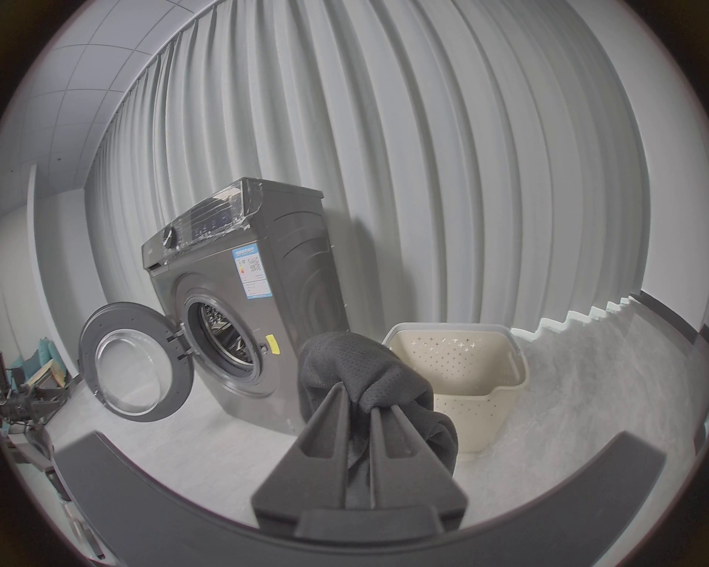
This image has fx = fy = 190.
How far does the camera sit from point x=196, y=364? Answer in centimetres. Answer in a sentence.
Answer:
The range from the camera to point x=196, y=364 is 58.9 centimetres.
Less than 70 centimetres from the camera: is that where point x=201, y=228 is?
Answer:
yes
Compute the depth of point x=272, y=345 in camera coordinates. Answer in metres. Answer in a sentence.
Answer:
The distance from the camera to point x=272, y=345 is 0.427 metres.
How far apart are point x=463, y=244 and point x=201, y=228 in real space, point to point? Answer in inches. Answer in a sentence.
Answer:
From point x=463, y=244 to point x=201, y=228 it is 36.5 inches.
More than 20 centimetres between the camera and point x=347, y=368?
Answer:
no
